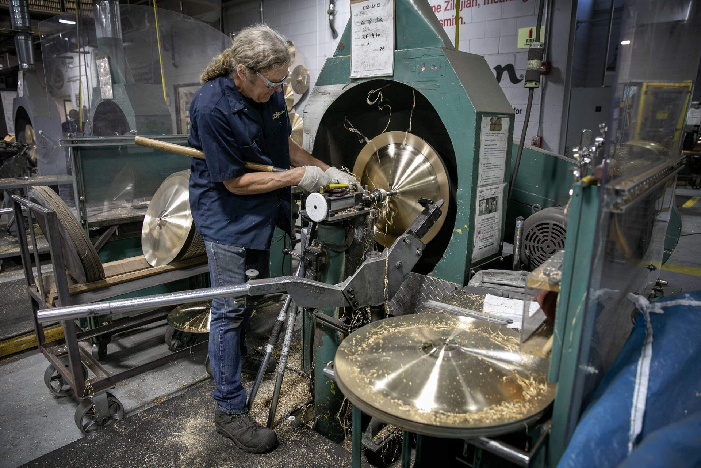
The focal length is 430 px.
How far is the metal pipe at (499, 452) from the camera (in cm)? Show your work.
Opposite edges: (468, 439), (528, 465)
Actual size ≈ 13.3 cm
Size in the image = √((528 − 468)² + (465 − 439)²) = 65 px
Distance = focal length × actual size ÷ size in the image = 430 × 13.3 ÷ 65 = 88.0 cm
